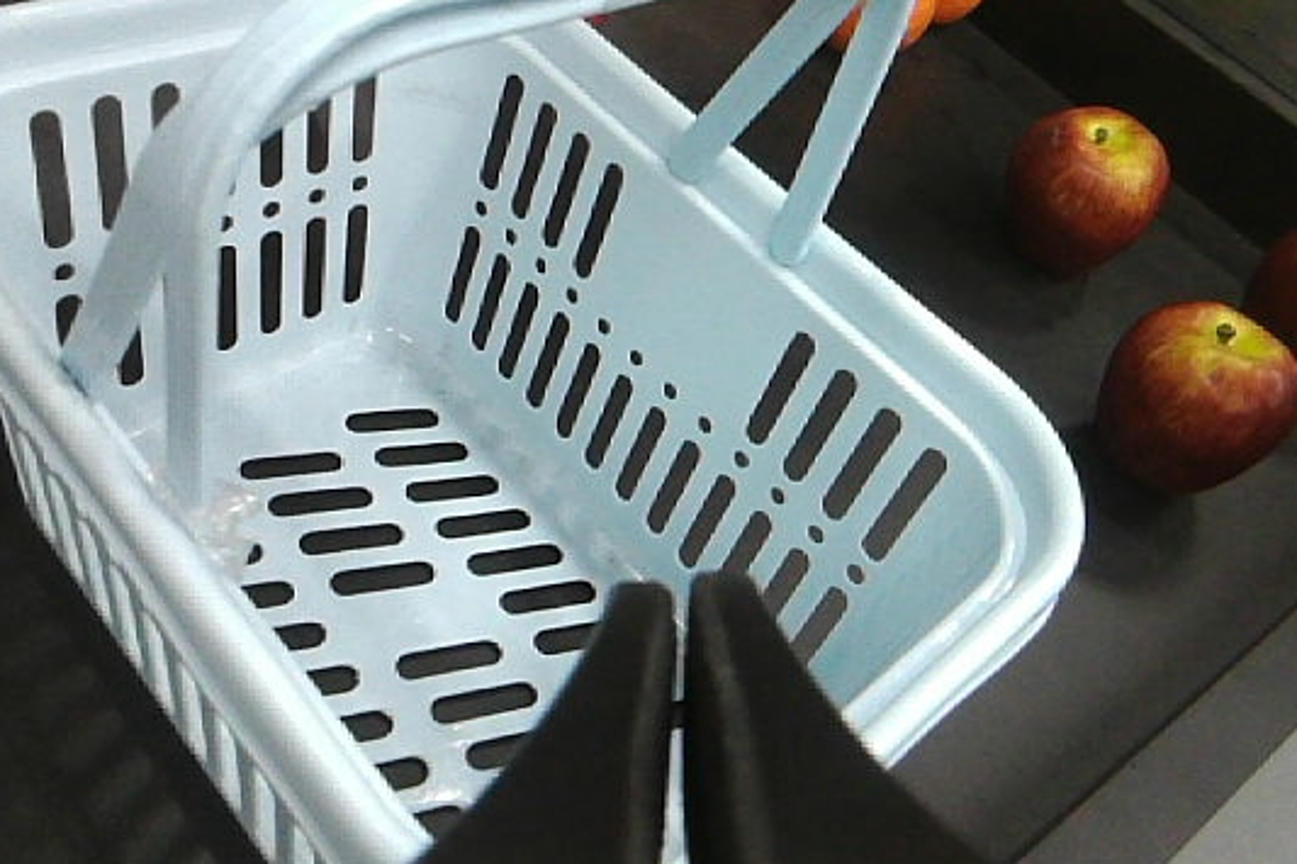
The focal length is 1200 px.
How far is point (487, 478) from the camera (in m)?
0.436
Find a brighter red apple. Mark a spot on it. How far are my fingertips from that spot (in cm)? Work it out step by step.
Where the fingertips would meet: pixel (683, 652), depth ≈ 12.0 cm
Brighter red apple: pixel (1200, 385), depth ≈ 48.7 cm
Forward = object depth - fingertip depth = 48.7 - 12.0 = 36.7 cm
Right of the fingertips ≈ 20.9 cm
Down from the fingertips ≈ -1.6 cm
Straight-line distance = sqrt(forward^2 + right^2 + down^2) = sqrt(36.7^2 + 20.9^2 + (-1.6)^2) = 42.3 cm
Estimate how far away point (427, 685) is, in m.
0.373
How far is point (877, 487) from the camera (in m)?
0.346
